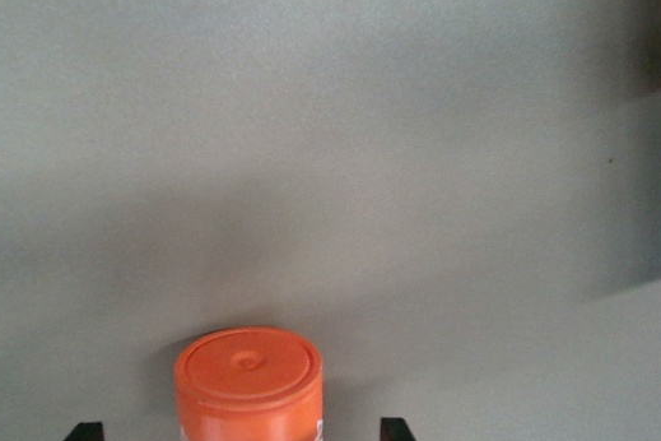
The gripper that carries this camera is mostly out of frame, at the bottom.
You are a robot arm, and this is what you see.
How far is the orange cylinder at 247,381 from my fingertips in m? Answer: 0.029
